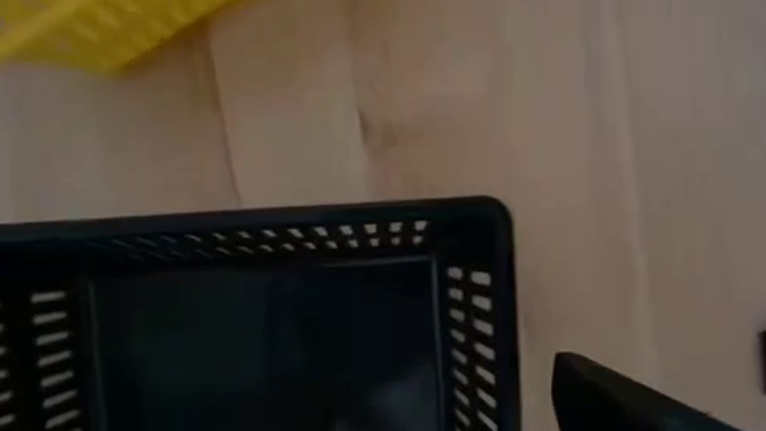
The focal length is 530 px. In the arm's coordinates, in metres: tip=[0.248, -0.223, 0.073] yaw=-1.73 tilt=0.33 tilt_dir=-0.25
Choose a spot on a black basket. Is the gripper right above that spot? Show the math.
Black basket: pixel (140, 345)
Going straight down, the gripper lands at: (424, 336)
Gap right in the image ≈ -0.103 m
Gap up in the image ≈ -0.003 m
Image right, in the arm's axes = (cos(yaw), sin(yaw)) = (cos(-1.73), sin(-1.73)) = (-0.159, -0.987)
Image up, in the arm's axes = (-sin(yaw), cos(yaw)) = (0.987, -0.159)
Move = gap right × image right + gap up × image up = -0.103 × (-0.159, -0.987) + (-0.003) × (0.987, -0.159) = (0.013, 0.102) m
Goal = tip + move = (0.248, -0.223) + (0.013, 0.102) = (0.261, -0.121) m
Distance to move = √(0.013² + 0.102²) = 0.103 m
Lined up (within 0.02 m)? 0.103 ≥ 0.02, so no
